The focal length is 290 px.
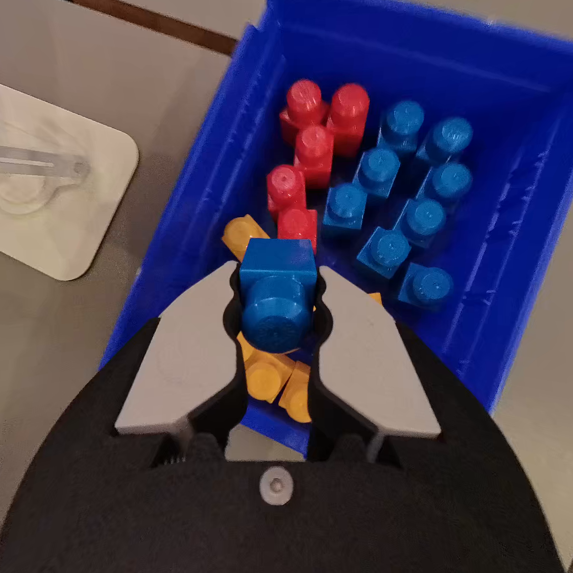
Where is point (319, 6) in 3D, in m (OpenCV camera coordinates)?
(0.022, -0.187, 0.190)

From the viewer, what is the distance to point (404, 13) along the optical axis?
0.178 m

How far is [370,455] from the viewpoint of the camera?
0.221 ft

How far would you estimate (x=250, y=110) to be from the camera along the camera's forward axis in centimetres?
21.5

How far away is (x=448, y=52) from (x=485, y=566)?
0.253 meters

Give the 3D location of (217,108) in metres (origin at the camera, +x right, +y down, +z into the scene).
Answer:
(-0.045, -0.115, 0.182)

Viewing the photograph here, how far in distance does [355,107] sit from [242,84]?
86 mm

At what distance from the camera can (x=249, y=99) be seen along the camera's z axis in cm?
20.8

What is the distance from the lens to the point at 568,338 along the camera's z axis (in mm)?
246

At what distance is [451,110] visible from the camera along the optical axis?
0.734 ft

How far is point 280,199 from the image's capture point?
221 millimetres

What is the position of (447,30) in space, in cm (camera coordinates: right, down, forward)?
(9.8, -15.7, 17.8)

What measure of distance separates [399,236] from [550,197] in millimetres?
81

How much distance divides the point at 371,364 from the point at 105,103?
38.4cm

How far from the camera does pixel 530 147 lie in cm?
20.0

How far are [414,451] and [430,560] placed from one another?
0.063 ft

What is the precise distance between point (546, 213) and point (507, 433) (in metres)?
0.184

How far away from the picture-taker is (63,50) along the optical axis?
1.025 feet
